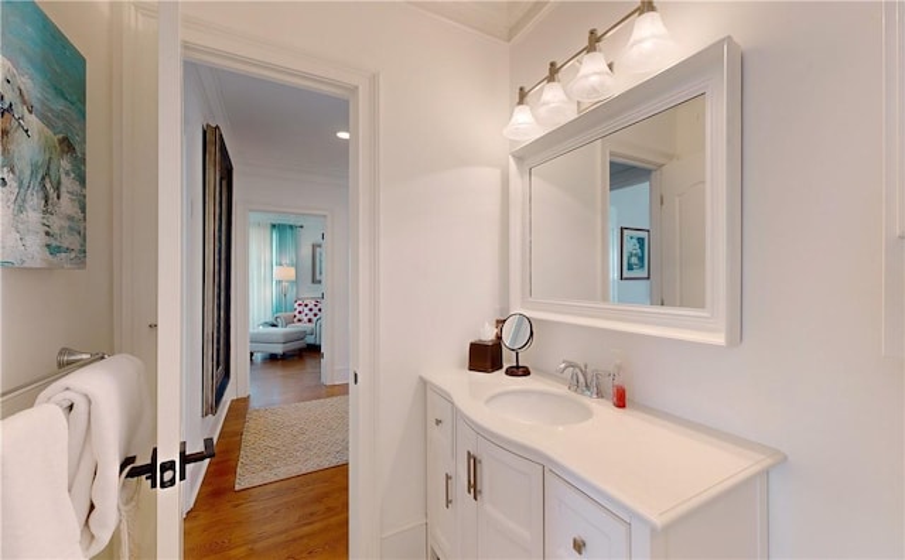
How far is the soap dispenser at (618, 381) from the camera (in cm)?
127.5
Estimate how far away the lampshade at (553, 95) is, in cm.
147.4
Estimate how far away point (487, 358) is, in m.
1.709
